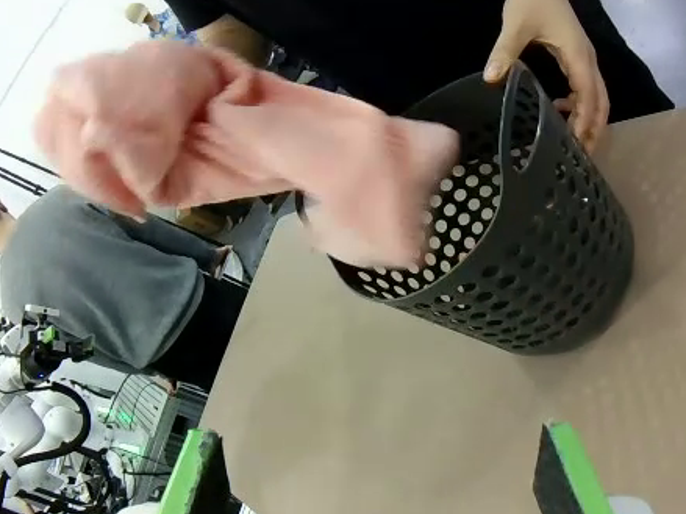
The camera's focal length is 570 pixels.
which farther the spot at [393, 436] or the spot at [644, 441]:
the spot at [393, 436]
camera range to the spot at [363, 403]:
75 centimetres
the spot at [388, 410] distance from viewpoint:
70 centimetres
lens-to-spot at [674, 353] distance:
42 centimetres
